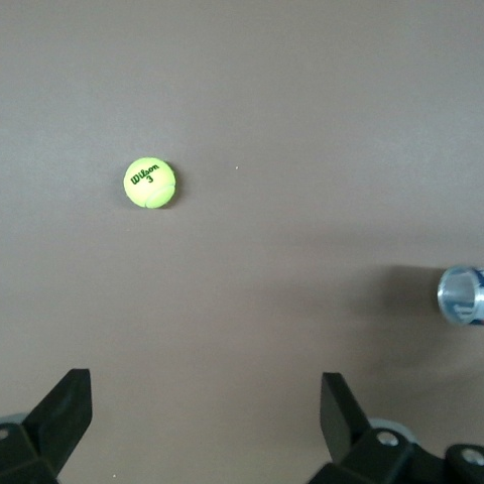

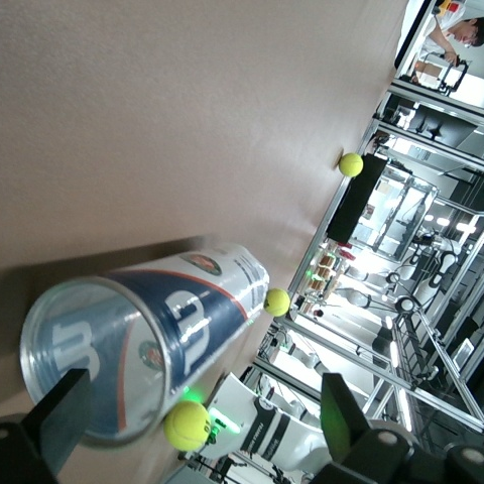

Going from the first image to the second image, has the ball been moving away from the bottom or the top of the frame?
the top

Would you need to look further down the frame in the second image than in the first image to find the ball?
yes

